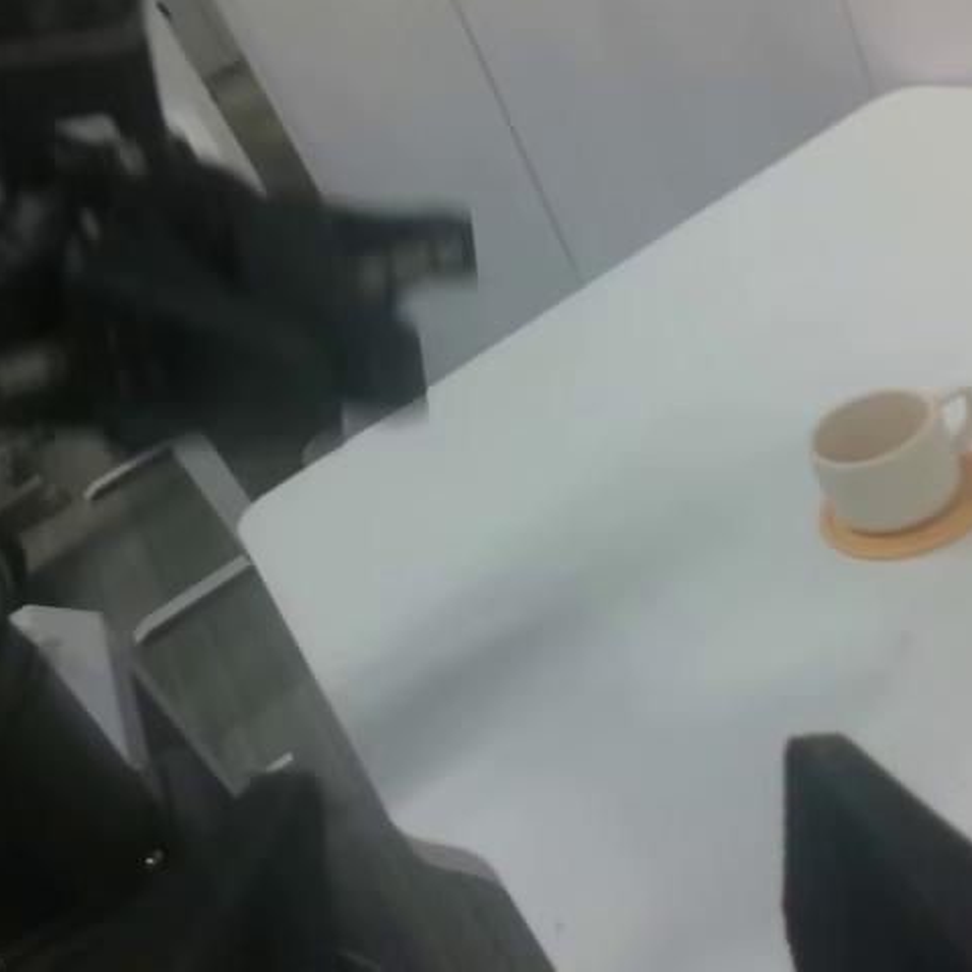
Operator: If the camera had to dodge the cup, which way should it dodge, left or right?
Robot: Left.
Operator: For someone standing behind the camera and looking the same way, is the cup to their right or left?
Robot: Right.
